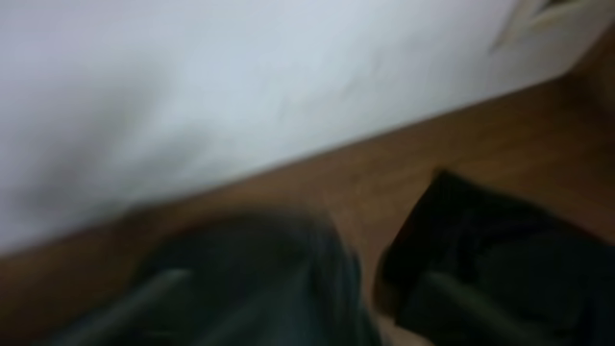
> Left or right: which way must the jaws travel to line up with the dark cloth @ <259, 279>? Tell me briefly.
With respect to the fingers, the dark cloth @ <259, 279> is located on the left.
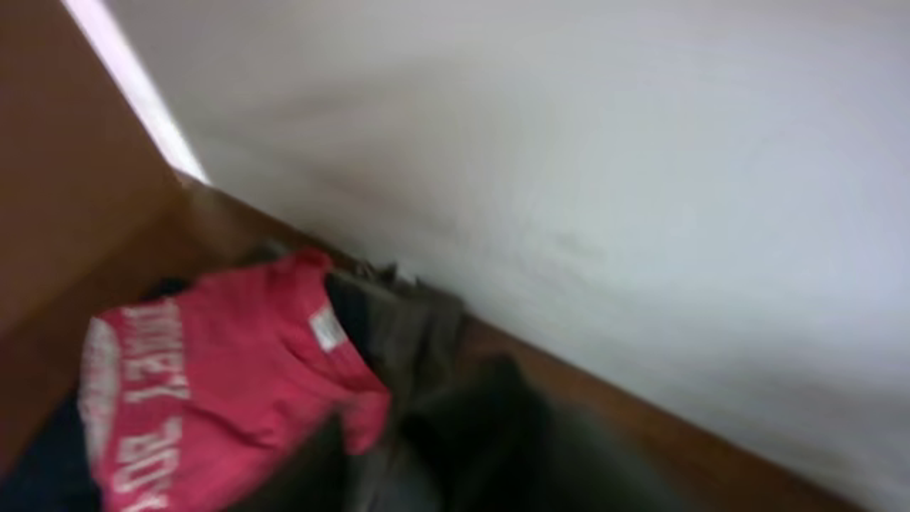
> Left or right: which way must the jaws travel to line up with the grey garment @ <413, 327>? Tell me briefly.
With respect to the fingers, the grey garment @ <413, 327> is located on the left.
